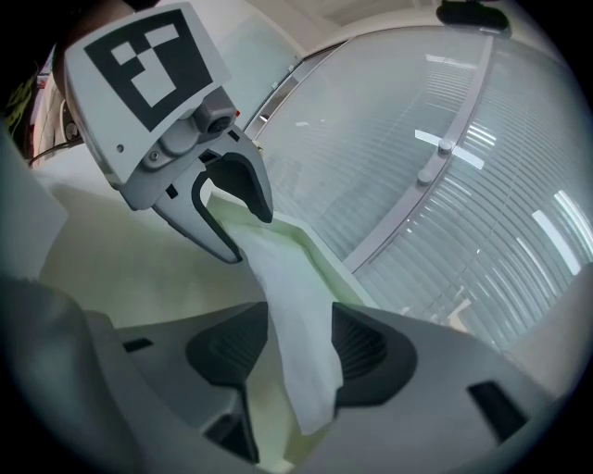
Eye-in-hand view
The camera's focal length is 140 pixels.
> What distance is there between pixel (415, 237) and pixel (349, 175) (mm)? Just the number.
239
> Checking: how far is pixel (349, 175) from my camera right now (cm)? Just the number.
36.5
